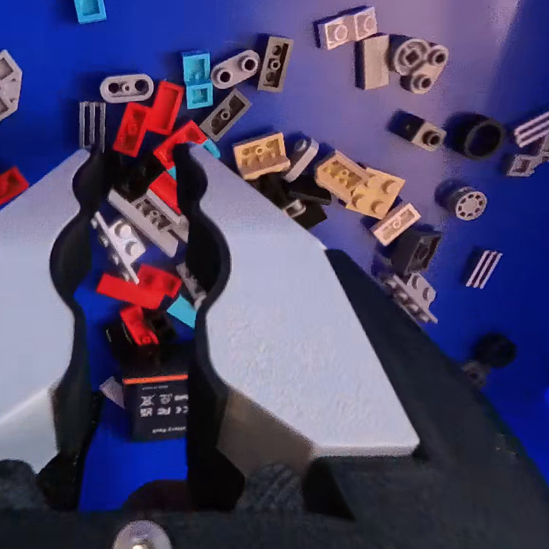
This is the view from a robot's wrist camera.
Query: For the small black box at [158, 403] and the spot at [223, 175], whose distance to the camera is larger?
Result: the small black box at [158, 403]
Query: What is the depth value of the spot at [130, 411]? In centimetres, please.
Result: 19.6 cm
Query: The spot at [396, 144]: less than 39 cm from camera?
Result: yes
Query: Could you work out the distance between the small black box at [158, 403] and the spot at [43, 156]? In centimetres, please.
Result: 10.2 cm
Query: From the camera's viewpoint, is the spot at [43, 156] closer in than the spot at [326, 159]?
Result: yes
